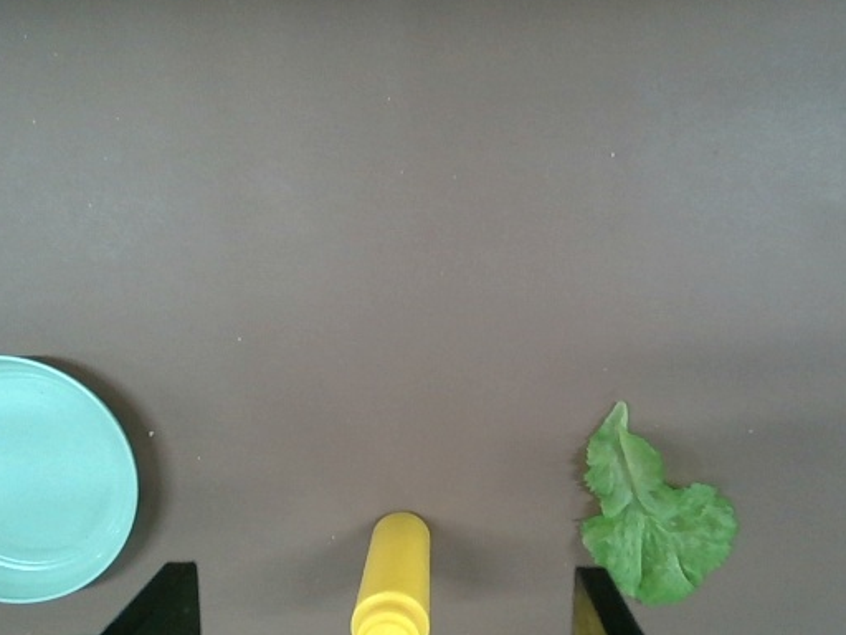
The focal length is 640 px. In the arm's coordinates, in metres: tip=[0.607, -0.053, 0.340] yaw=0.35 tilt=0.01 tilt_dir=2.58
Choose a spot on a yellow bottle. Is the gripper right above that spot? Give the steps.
Yellow bottle: pixel (390, 617)
Going straight down, the gripper lands at: (418, 377)
Gap right in the image ≈ -0.016 m
Gap up in the image ≈ -0.120 m
Image right, in the arm's axes = (cos(yaw), sin(yaw)) = (cos(0.35), sin(0.35)) = (0.939, 0.343)
Image up, in the arm's axes = (-sin(yaw), cos(yaw)) = (-0.343, 0.939)
Move = gap right · image right + gap up · image up = -0.016 · (0.939, 0.343) + (-0.120) · (-0.343, 0.939) = (0.026, -0.118) m
New position = tip + move = (0.607, -0.053) + (0.026, -0.118) = (0.633, -0.171) m
Length of the move = √(0.026² + (-0.118)²) = 0.121 m
Lined up (within 0.02 m)? 0.121 ≥ 0.02, so no
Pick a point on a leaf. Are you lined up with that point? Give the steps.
Leaf: pixel (658, 536)
Going straight down, the gripper lands at: (418, 377)
Gap right in the image ≈ 0.190 m
Gap up in the image ≈ -0.131 m
Image right, in the arm's axes = (cos(yaw), sin(yaw)) = (cos(0.35), sin(0.35)) = (0.939, 0.343)
Image up, in the arm's axes = (-sin(yaw), cos(yaw)) = (-0.343, 0.939)
Move = gap right · image right + gap up · image up = 0.190 · (0.939, 0.343) + (-0.131) · (-0.343, 0.939) = (0.223, -0.058) m
New position = tip + move = (0.607, -0.053) + (0.223, -0.058) = (0.830, -0.111) m
Length of the move = √(0.223² + (-0.058)²) = 0.230 m
Lined up (within 0.02 m)? 0.230 ≥ 0.02, so no
